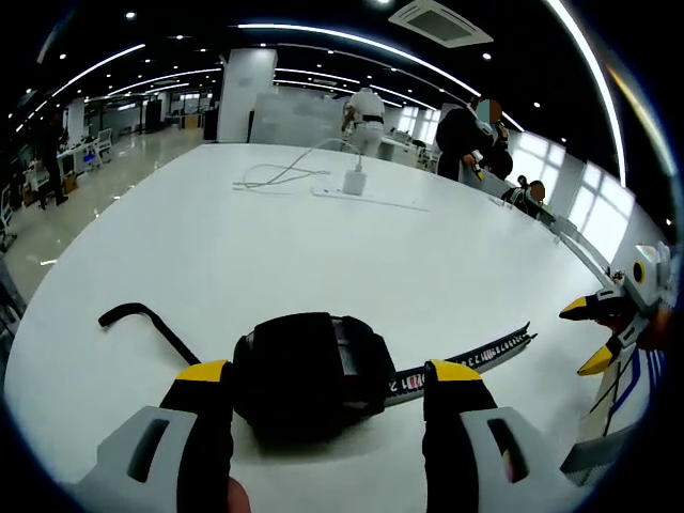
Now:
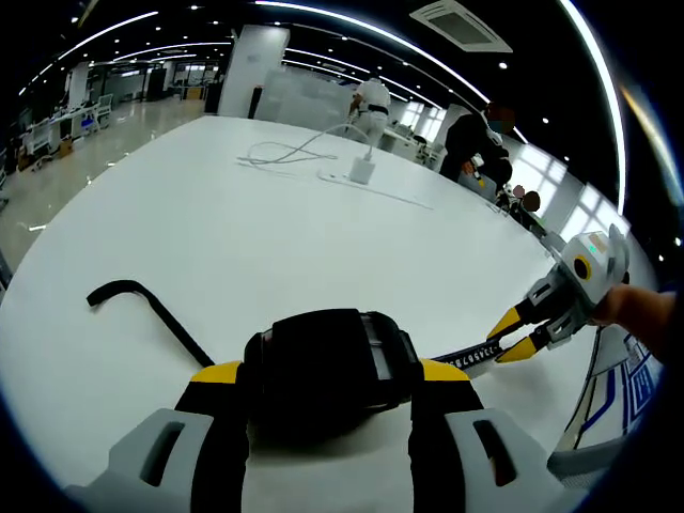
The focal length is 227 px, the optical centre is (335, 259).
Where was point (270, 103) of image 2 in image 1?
[264, 124]
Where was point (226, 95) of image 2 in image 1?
[223, 121]
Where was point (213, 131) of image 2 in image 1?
[209, 159]
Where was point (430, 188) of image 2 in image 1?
[427, 191]
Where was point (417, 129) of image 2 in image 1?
[415, 134]
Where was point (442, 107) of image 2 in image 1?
[436, 108]
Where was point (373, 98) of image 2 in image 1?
[366, 109]
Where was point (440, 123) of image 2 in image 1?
[437, 124]
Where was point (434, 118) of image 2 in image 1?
[430, 120]
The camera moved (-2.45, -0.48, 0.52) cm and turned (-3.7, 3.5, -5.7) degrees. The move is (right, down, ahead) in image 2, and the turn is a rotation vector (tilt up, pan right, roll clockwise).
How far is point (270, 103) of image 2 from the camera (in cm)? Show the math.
In image 1: (264, 124)
Lens distortion: too large to triangulate
Estimated depth ≈ 81.2 cm
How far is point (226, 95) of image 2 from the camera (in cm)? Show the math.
In image 1: (223, 121)
Lens distortion: too large to triangulate
Estimated depth ≈ 301.4 cm
